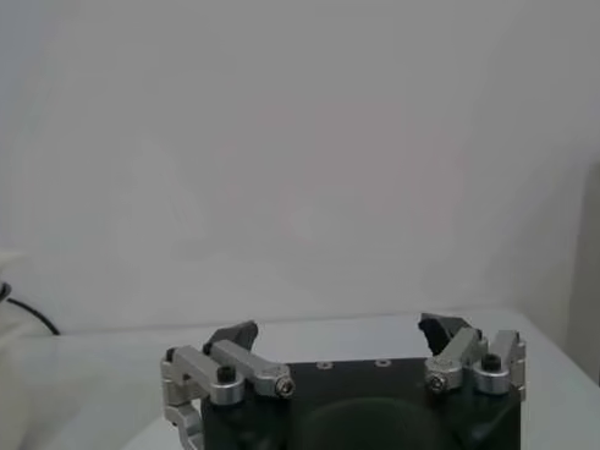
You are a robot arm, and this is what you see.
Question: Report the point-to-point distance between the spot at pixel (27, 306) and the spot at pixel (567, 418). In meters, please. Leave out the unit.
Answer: 0.745

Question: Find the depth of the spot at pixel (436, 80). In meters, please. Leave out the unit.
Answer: 0.511

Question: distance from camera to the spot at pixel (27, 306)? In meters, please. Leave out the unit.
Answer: 0.658

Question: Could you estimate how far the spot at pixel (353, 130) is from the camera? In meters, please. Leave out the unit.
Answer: 0.538

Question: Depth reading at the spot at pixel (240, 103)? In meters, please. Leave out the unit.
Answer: 0.546

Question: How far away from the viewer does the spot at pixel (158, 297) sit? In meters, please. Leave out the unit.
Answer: 0.632

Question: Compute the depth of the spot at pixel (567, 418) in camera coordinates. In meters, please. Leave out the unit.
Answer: 0.335

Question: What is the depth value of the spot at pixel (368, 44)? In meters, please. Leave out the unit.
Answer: 0.510

